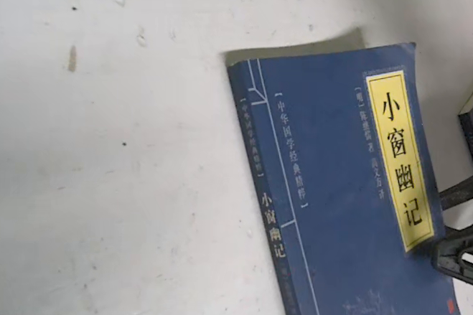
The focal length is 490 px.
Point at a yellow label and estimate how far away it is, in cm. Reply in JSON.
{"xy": [387, 88], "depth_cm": 26.8}
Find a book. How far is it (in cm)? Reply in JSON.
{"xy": [329, 115], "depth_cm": 23.2}
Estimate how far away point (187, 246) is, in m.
0.17
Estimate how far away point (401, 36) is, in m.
0.34
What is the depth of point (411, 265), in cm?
26.4
